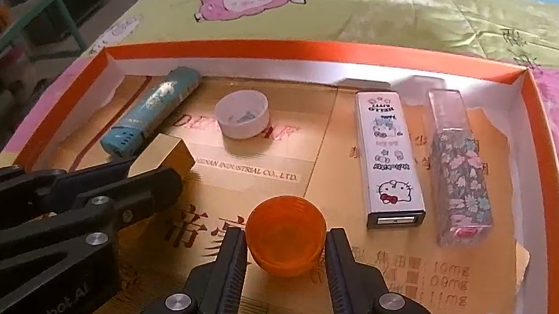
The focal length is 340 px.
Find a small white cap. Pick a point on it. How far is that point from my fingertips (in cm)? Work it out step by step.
Where the fingertips would meet: pixel (291, 243), depth: about 12.9 cm
Small white cap: pixel (241, 113), depth: about 18.9 cm
Forward = object depth - fingertip depth = 18.9 - 12.9 = 6.0 cm
Right of the fingertips: about -2.8 cm
Down from the fingertips: about -5.8 cm
Distance = sqrt(forward^2 + right^2 + down^2) = sqrt(6.0^2 + (-2.8)^2 + (-5.8)^2) = 8.8 cm
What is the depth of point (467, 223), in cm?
11.6
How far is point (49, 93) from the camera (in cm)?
27.2
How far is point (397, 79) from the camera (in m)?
0.184
